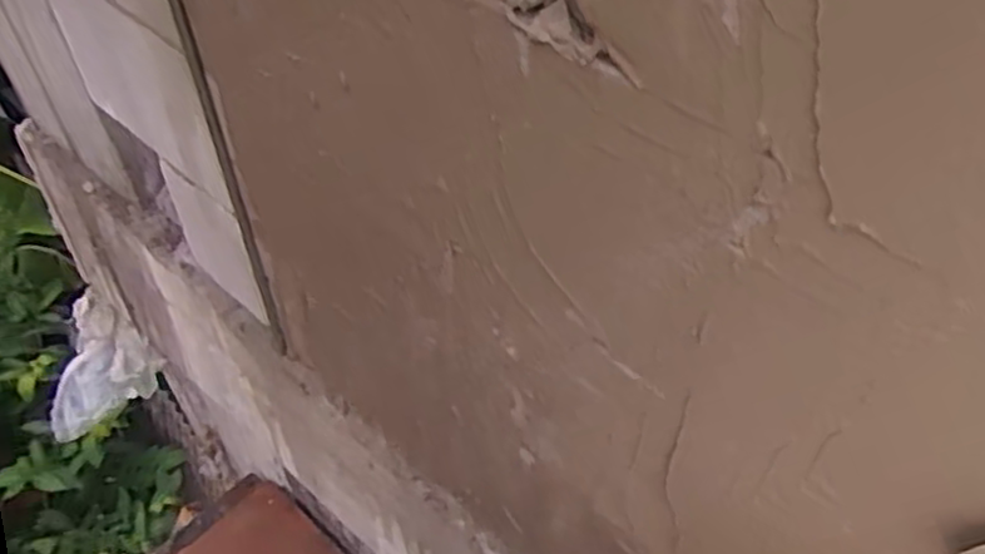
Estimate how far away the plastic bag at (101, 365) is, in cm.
158.5
